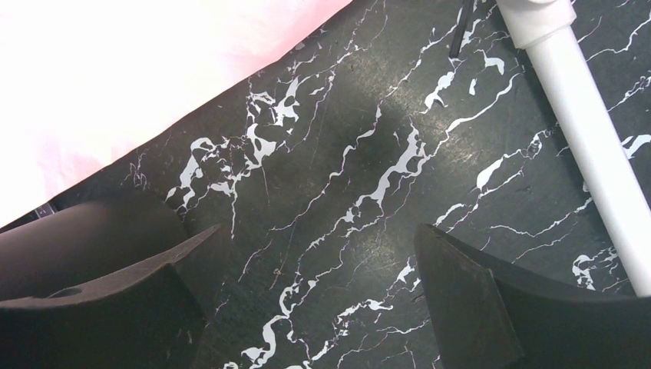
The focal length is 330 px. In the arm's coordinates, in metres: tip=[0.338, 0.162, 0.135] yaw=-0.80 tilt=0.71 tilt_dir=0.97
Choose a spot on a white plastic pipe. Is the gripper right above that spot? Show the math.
White plastic pipe: at (539, 19)
Spot straight below the gripper: (339, 183)
Gap right in the picture: about 0.122 m
Gap up in the picture: about 0.104 m
Picture right, in the arm's axes = (cos(yaw), sin(yaw)) = (cos(-0.80), sin(-0.80)) = (0.697, -0.717)
Picture up, in the arm's axes = (-sin(yaw), cos(yaw)) = (0.717, 0.697)
Move = gap right * picture right + gap up * picture up = 0.122 * (0.697, -0.717) + 0.104 * (0.717, 0.697) = (0.160, -0.015) m
Goal = tip + move = (0.338, 0.162) + (0.160, -0.015) = (0.498, 0.147) m
Length of the move = sqrt(0.160^2 + (-0.015)^2) = 0.161 m
Lined up (within 0.02 m)? 0.161 >= 0.02, so no
